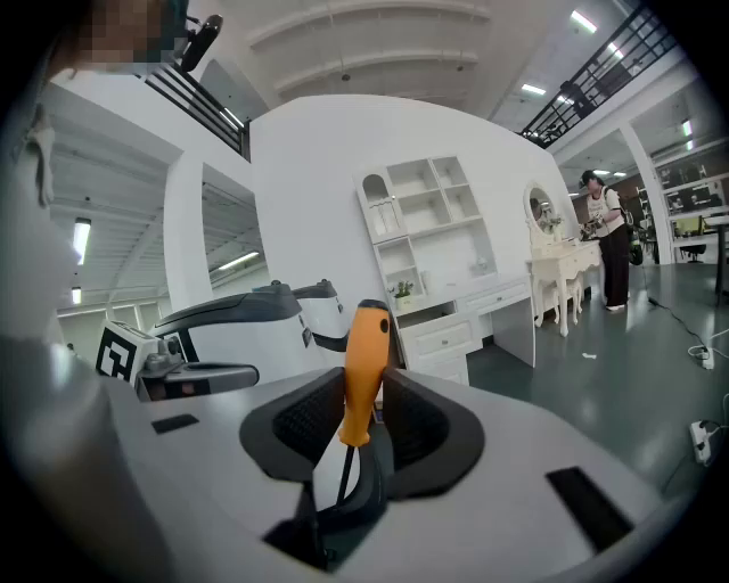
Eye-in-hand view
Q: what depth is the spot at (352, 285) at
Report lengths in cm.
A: 163.4
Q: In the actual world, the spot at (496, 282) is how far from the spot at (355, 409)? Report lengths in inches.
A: 50.6
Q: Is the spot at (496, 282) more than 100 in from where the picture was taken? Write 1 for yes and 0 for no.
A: 0
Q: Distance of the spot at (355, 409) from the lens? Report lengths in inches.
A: 4.1
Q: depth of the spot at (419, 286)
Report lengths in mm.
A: 1384
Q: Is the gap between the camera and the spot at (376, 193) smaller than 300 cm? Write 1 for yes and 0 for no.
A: 1
